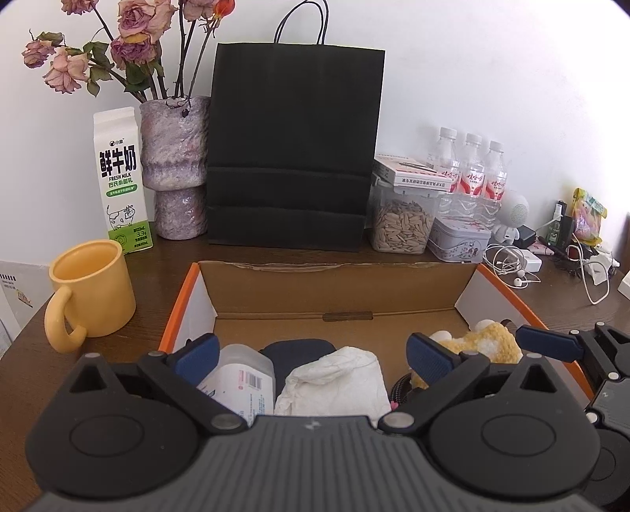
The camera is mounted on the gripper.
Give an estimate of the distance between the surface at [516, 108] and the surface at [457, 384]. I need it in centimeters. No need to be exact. 68
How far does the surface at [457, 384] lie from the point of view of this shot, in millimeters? 72
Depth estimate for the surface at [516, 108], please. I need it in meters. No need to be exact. 0.46
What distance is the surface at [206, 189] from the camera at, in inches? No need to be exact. 17
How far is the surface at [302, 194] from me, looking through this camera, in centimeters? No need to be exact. 44
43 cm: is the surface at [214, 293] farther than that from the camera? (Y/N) N
